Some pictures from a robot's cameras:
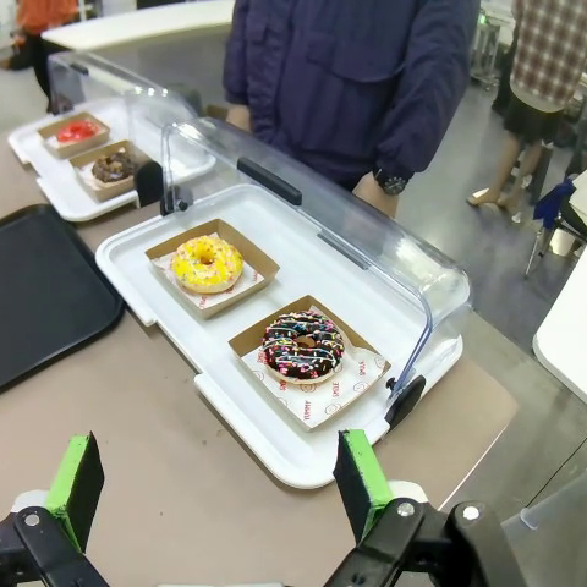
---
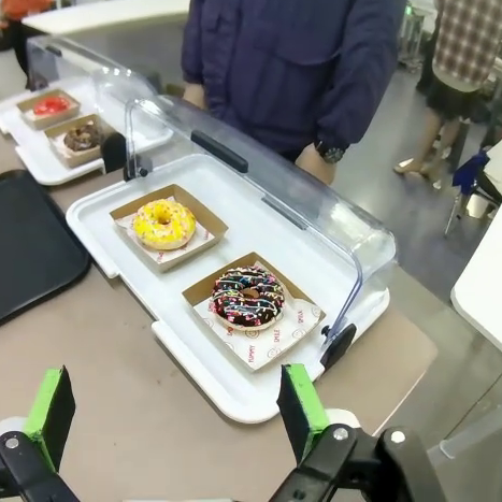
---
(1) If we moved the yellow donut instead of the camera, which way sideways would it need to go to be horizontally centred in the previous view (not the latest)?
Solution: right
